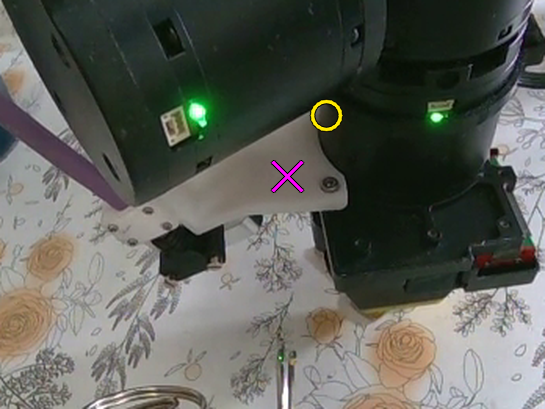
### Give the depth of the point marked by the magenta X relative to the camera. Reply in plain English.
About 19.7 centimetres.

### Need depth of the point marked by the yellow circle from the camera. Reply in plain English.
18.9 centimetres, roughly.

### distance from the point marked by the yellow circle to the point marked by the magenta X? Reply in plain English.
Just about 2.3 centimetres.

